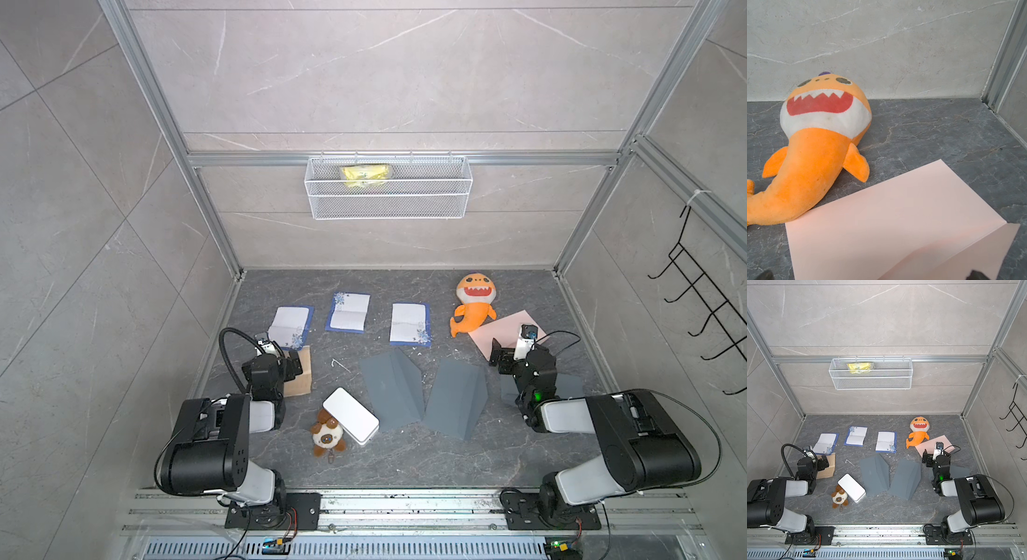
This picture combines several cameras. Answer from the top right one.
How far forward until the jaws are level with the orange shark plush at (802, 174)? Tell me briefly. Estimated 103 millimetres.
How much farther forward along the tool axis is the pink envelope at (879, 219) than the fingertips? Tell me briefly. Estimated 106 millimetres.
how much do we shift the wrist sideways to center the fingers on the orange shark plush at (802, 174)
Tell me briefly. From here, 71 millimetres left.
